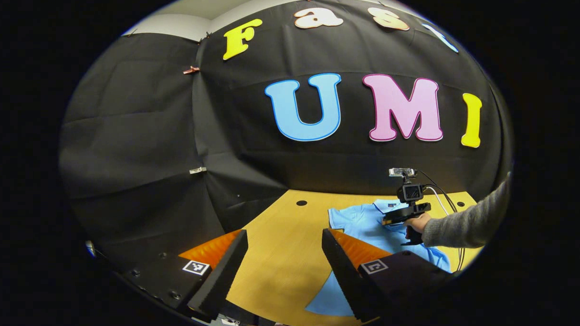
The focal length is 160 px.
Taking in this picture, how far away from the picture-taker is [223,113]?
72.1 centimetres

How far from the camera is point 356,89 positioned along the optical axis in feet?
1.61

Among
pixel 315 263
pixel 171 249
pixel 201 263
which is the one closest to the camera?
pixel 201 263

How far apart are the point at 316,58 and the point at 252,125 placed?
18.01 inches

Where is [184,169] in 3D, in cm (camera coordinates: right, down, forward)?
(-54.6, 3.7, 66.0)

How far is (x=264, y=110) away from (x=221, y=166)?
42.0 cm

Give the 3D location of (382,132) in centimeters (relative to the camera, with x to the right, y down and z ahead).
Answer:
(36.8, -13.7, 51.8)

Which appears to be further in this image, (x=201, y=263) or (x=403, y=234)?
(x=403, y=234)

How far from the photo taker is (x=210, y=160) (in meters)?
0.76

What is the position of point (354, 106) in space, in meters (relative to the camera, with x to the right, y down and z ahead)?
(0.256, -0.249, 0.523)

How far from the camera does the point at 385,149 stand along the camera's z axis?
0.55 m

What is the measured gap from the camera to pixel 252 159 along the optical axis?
2.576 feet

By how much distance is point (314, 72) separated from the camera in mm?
517

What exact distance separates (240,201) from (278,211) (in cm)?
33.7

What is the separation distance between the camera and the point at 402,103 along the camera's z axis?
436 mm

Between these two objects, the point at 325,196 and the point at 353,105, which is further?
the point at 325,196

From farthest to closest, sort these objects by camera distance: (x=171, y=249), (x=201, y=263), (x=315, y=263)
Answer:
(x=171, y=249)
(x=315, y=263)
(x=201, y=263)

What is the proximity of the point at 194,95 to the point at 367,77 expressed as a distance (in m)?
0.87

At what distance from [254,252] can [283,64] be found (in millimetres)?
832

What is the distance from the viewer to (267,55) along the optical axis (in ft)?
1.76

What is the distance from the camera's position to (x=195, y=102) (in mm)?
673

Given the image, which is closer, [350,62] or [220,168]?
[350,62]

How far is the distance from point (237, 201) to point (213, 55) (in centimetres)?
102.6
